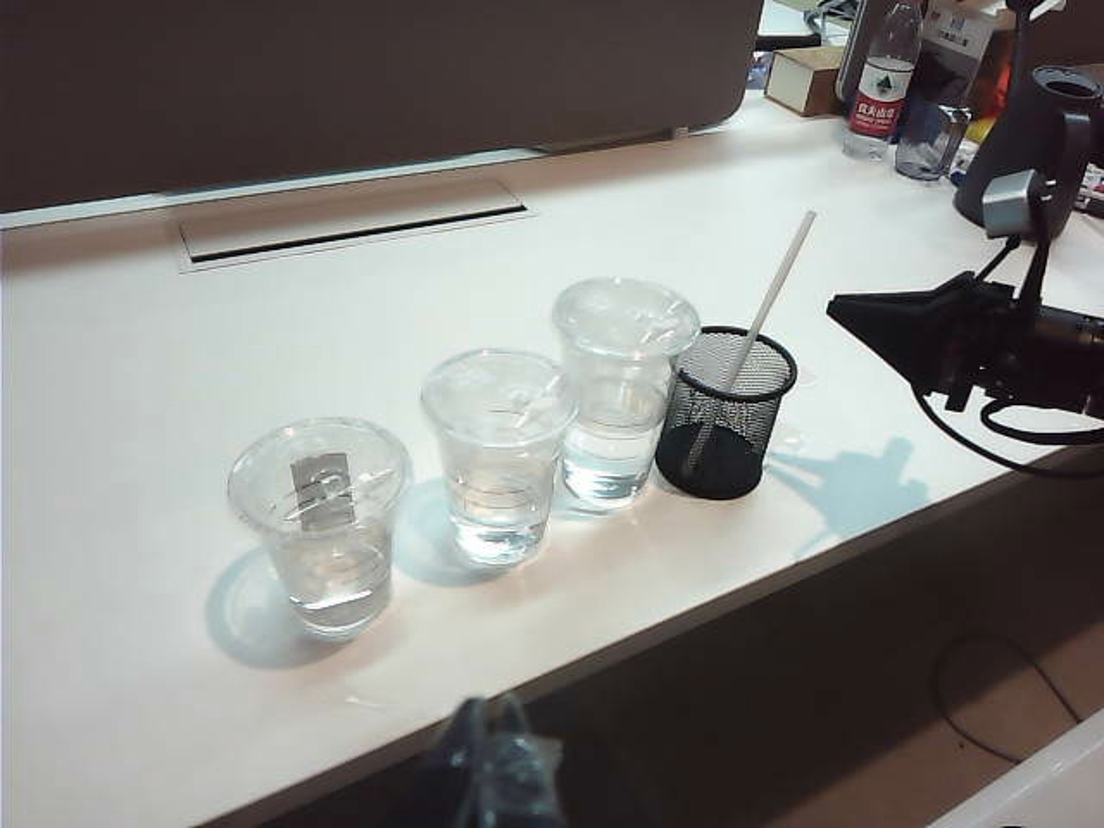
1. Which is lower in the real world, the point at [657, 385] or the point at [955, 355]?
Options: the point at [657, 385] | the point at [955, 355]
the point at [657, 385]
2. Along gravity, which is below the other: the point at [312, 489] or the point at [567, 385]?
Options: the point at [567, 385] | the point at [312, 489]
the point at [312, 489]
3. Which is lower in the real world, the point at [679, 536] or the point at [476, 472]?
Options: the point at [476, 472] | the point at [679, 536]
the point at [679, 536]
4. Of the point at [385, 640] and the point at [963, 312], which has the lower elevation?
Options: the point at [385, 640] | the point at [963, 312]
the point at [385, 640]
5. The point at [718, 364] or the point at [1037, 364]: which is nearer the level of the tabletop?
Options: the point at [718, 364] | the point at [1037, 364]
the point at [718, 364]
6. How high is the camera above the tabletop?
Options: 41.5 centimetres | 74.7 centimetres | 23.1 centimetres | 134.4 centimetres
41.5 centimetres
